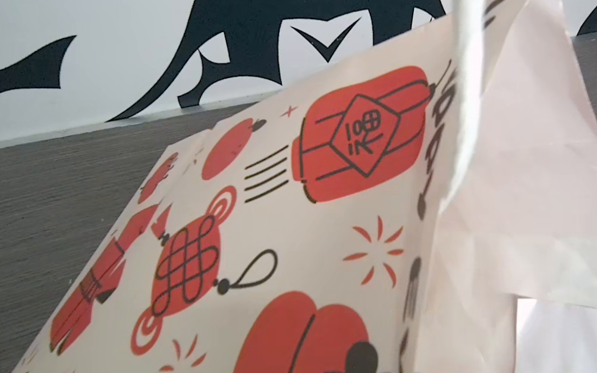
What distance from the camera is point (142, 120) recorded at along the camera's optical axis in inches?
20.03

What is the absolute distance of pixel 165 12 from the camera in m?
0.434

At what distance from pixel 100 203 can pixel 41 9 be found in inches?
6.57

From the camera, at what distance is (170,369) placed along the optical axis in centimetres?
15.3

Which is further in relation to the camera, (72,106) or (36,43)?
(72,106)

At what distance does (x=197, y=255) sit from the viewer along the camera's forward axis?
180 mm

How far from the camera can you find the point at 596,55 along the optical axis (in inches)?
20.64

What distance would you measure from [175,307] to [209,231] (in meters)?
0.031

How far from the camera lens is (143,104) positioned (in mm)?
503

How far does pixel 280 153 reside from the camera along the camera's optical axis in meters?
0.179

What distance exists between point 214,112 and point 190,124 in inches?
1.11

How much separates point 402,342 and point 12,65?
471 millimetres

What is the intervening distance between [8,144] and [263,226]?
1.427 feet

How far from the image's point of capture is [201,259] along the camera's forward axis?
0.176 metres

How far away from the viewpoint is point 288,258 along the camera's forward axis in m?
0.140

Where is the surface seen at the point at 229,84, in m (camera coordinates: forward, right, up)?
(0.507, -0.075, 0.115)

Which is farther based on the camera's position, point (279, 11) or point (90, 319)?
point (279, 11)

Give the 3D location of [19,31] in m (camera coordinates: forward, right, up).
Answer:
(0.424, -0.239, 0.131)

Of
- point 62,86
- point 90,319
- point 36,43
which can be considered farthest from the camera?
point 62,86

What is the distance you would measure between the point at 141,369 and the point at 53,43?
37.1cm

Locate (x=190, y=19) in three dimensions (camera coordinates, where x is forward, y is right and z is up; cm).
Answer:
(44.4, -10.4, 16.1)

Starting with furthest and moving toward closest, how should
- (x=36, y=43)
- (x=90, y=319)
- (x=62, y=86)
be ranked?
(x=62, y=86) → (x=36, y=43) → (x=90, y=319)

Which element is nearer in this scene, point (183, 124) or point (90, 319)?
point (90, 319)
